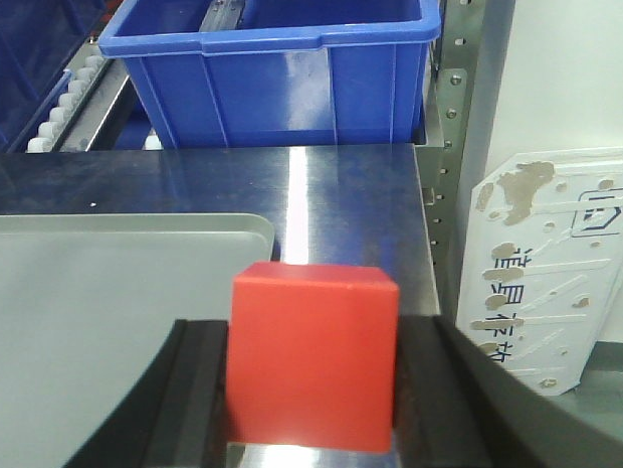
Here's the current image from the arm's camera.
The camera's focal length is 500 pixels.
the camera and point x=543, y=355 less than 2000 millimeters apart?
yes

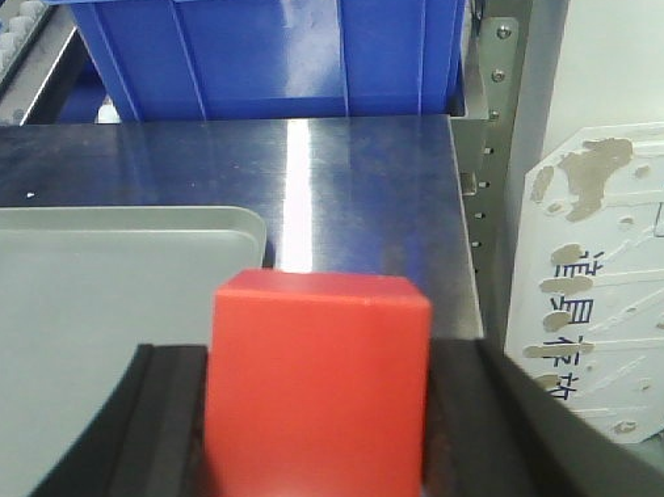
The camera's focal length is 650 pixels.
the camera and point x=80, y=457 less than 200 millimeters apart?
yes

